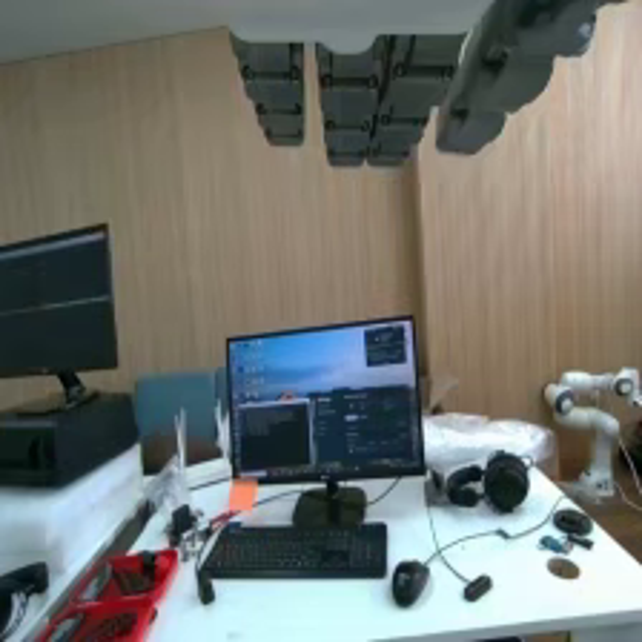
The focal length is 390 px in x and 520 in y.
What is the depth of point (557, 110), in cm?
246.7
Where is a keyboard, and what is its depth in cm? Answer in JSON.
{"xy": [253, 551], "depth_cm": 96.1}
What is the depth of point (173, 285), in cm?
279.5
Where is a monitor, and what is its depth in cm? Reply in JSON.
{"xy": [333, 405], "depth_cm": 108.4}
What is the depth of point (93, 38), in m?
2.240
